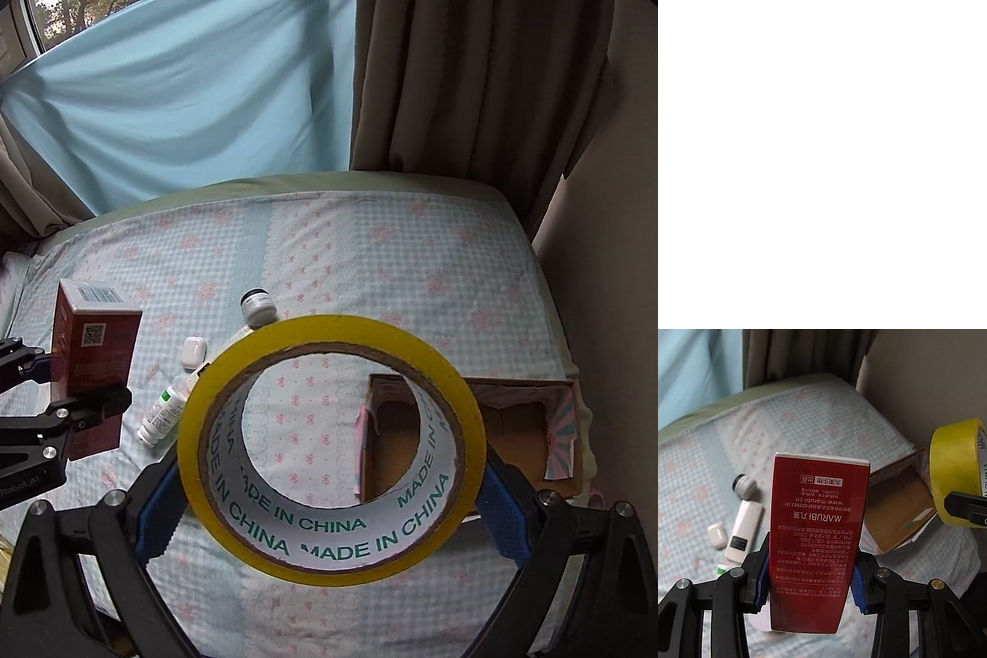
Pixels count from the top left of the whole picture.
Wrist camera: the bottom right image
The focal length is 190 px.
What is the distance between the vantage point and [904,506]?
517mm

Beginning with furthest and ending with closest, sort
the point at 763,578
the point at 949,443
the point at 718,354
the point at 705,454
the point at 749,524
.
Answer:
the point at 718,354 > the point at 705,454 > the point at 749,524 > the point at 949,443 > the point at 763,578

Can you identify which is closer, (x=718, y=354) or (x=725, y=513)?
(x=725, y=513)

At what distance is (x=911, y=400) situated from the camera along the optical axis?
2.269 ft

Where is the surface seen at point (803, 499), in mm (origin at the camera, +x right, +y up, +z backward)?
(-8, -3, -81)

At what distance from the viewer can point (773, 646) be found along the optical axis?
32.1 cm

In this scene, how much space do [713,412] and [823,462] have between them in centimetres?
68.1

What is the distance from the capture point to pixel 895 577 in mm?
71

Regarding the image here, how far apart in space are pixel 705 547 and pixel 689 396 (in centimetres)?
71.5

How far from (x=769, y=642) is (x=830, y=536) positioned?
426mm

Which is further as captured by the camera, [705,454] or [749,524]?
[705,454]

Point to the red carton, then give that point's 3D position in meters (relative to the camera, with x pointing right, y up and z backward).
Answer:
[817, 535], at (-0.002, -0.019, -0.083)

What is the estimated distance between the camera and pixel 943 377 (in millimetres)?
495

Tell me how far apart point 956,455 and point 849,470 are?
7.7 cm

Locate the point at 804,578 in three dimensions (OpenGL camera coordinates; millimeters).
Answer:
(-8, -41, -85)

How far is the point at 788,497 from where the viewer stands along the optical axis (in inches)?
3.18

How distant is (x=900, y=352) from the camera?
1.879 ft

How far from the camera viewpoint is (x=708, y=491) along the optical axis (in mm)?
451
